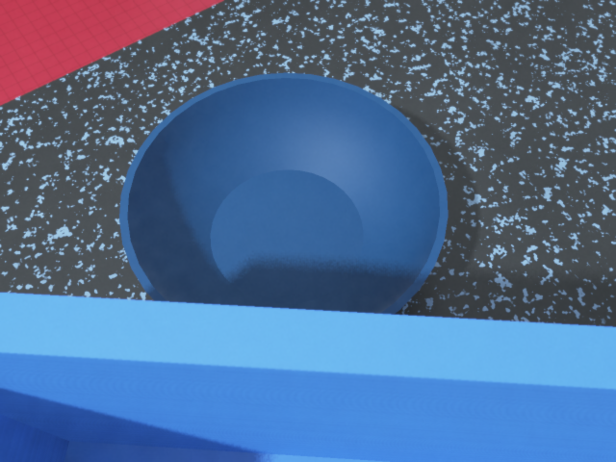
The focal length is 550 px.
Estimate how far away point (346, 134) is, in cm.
24.6
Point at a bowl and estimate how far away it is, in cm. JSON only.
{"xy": [285, 199], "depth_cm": 24.5}
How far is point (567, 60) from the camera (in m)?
0.293
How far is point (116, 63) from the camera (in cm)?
29.2
